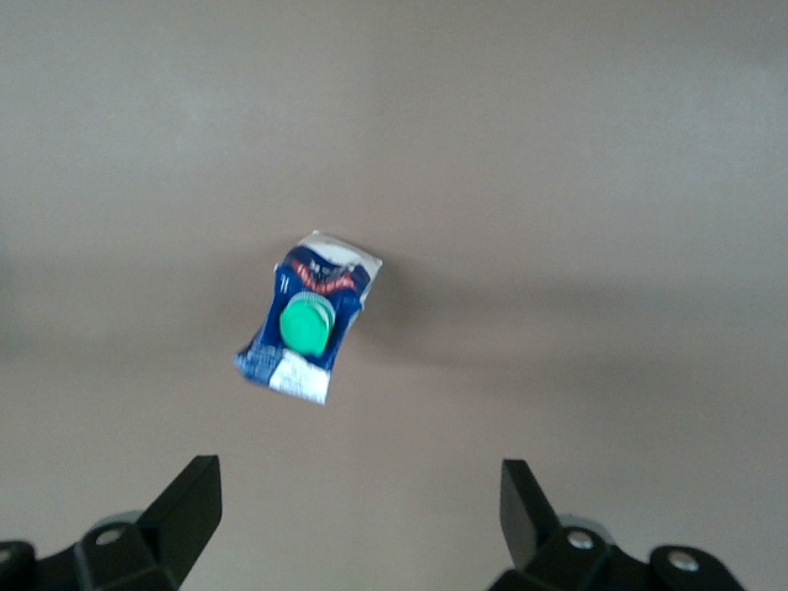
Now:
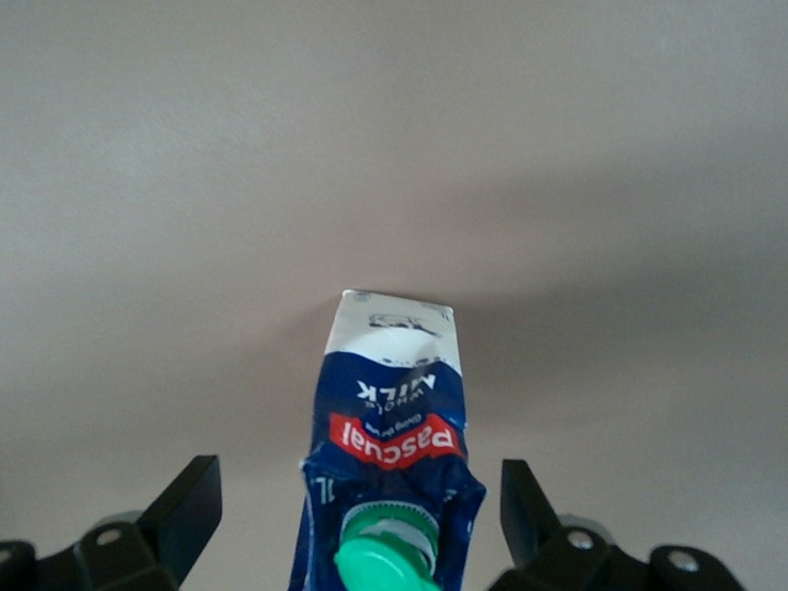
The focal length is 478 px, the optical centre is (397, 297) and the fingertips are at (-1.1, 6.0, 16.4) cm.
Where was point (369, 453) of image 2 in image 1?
[309, 283]
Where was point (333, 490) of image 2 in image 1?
[287, 287]
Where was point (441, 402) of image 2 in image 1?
[354, 276]
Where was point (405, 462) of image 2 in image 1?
[325, 294]
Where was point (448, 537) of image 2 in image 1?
[338, 324]
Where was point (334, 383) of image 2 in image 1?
[297, 255]
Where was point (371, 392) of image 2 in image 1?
[317, 267]
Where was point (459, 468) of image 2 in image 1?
[352, 296]
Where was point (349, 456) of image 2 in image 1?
[298, 276]
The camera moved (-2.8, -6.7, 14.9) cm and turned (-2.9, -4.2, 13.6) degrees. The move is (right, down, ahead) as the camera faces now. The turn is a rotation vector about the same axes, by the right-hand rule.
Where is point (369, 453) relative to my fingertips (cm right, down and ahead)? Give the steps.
In image 1: (309, 283)
Lens distortion: small
Without the rotation = (309, 283) rotated by (2.9, 4.2, -13.6) degrees = (341, 276)
Disparity in y = 276 - 453 = -177 px
Pixels from centre = 276 - 297 = -21 px
Depth = (focal length * move down - pixels from centre * move ahead) / disparity = (478 * (-6.7) - (-21) * 14.9) / (-177) = (-3202.6 - (-312.9)) / (-177) = -2889.7 / (-177) = 16.3 cm
Right of the camera = (x - centre x) * depth / focal length = (369 - 397) * 16.3 / 478 = -1.0 cm
Down from the camera = (y - centre y) * depth / focal length = (453 - 297) * 16.3 / 478 = 5.3 cm
From the fingertips = (right, down, depth) - fingertips = (-1.0, 5.3, 16.3) - (-1.1, 6.0, 16.4) = (0.1, -0.7, -0.1) cm
Would closing now pinch that exact spot? yes
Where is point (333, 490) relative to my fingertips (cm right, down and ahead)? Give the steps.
In image 1: (287, 287)
Lens distortion: small
Without the rotation = (287, 287) rotated by (2.9, 4.2, -13.6) degrees = (321, 285)
Disparity in y = 285 - 490 = -205 px
Pixels from centre = 285 - 297 = -12 px
Depth = (focal length * move down - pixels from centre * move ahead) / disparity = (478 * (-6.7) - (-12) * 14.9) / (-205) = (-3202.6 - (-178.8)) / (-205) = -3023.8 / (-205) = 14.8 cm
Right of the camera = (x - centre x) * depth / focal length = (333 - 397) * 14.8 / 478 = -2.0 cm
Down from the camera = (y - centre y) * depth / focal length = (490 - 297) * 14.8 / 478 = 6.0 cm
From the fingertips = (right, down, depth) - fingertips = (-2.0, 6.0, 14.8) - (-1.1, 6.0, 16.4) = (-0.9, 0.0, -1.6) cm
Would closing now pinch that exact spot? yes
